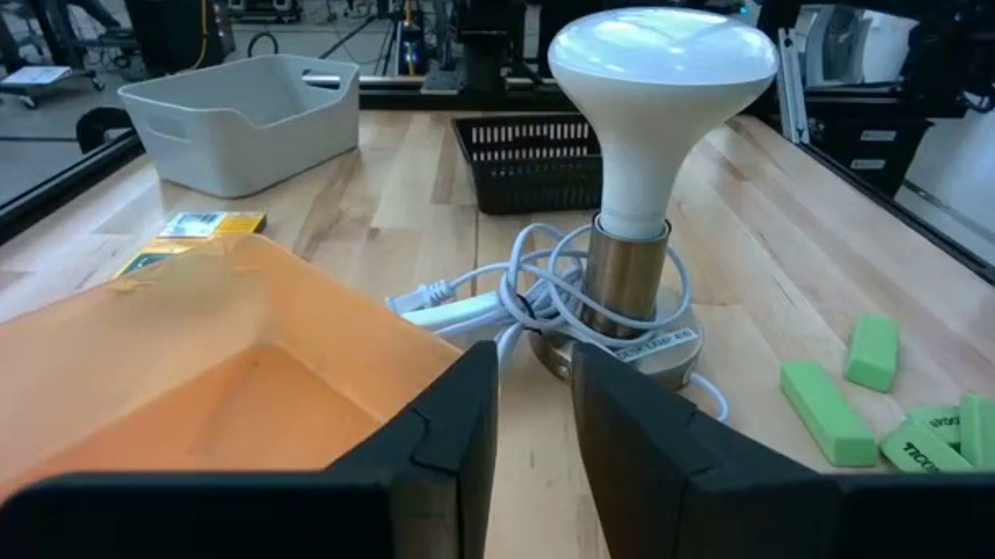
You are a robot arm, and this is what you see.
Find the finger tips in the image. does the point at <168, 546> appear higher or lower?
Lower
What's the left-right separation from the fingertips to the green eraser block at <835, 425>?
Right 0.166 m
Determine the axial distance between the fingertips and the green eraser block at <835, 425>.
0.126 m
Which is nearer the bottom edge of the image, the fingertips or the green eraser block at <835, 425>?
The green eraser block at <835, 425>
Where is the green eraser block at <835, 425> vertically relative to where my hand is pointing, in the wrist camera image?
Down 0.109 m
